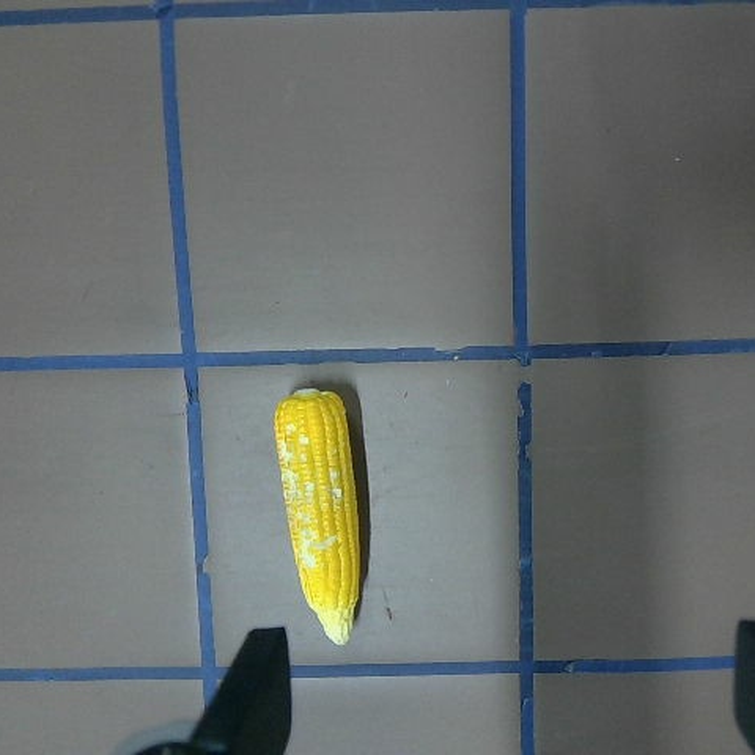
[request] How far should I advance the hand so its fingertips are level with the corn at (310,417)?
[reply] 32.8 centimeters
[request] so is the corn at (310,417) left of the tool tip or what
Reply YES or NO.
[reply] YES
